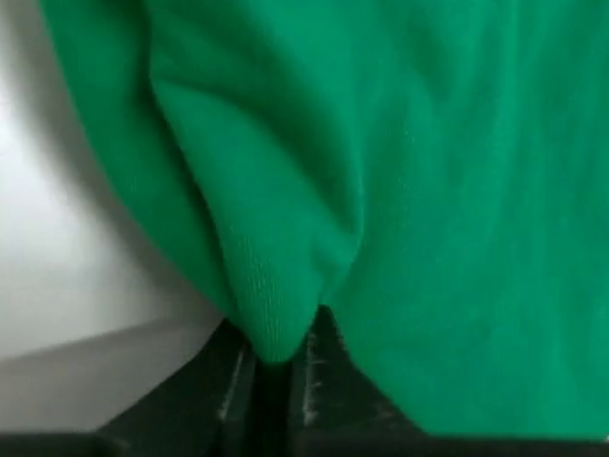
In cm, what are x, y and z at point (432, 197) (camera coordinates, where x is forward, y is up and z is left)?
(17.2, 0.8, -3.2)

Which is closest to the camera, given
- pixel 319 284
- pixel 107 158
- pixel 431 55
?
pixel 107 158

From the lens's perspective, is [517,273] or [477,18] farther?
[517,273]

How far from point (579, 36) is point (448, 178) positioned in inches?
2.76

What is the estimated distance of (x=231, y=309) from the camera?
0.121m

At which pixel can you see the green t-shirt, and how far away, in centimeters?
(429, 75), 16.2 centimeters

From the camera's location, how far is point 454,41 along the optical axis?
6.36 inches

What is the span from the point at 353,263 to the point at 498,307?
68 mm

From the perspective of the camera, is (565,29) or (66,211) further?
(565,29)

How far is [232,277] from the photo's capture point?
120 mm

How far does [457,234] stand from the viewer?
18.2cm

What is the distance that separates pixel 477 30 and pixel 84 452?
15.3 cm

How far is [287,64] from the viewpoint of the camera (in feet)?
0.408

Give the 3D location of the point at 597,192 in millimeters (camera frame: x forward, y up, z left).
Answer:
(231, 12, -98)

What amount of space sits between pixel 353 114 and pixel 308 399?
0.074 meters

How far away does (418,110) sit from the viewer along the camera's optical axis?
0.534 feet

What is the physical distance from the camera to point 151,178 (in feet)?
0.380

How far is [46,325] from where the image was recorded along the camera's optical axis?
0.119 metres
